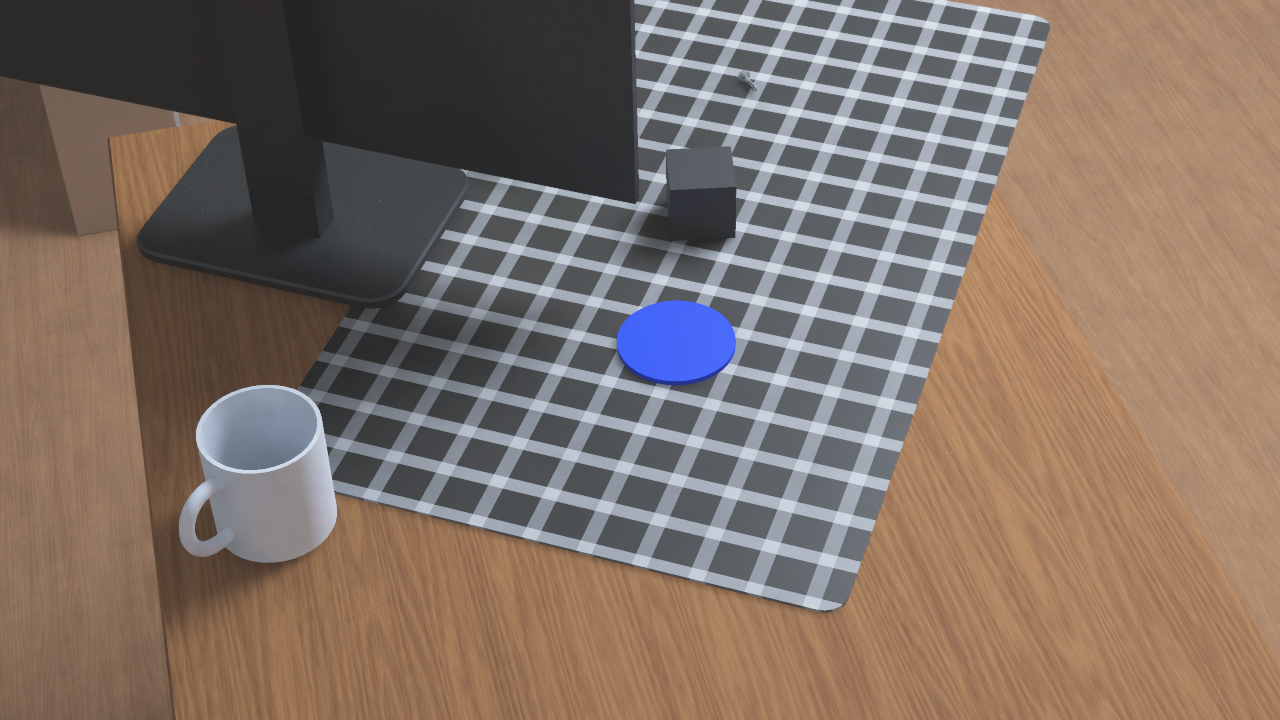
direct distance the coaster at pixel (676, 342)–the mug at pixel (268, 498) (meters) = 0.3
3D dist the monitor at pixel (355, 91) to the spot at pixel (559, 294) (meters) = 0.2
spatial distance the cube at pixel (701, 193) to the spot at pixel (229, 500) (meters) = 0.4
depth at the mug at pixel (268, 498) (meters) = 1.4
